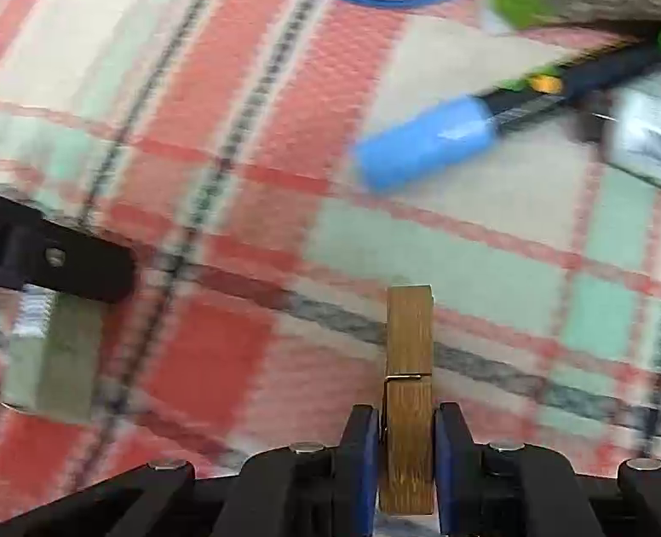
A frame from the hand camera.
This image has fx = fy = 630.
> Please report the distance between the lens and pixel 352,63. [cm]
22.2
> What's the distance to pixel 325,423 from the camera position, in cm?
17.7
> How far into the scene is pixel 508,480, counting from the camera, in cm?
9.1
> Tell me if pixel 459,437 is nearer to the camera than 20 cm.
yes
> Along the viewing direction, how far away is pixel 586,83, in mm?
186
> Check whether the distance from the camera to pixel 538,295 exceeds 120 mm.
yes
